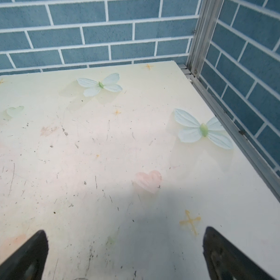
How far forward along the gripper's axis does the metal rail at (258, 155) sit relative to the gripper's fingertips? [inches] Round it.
8 in.
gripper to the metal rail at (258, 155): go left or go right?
Right.
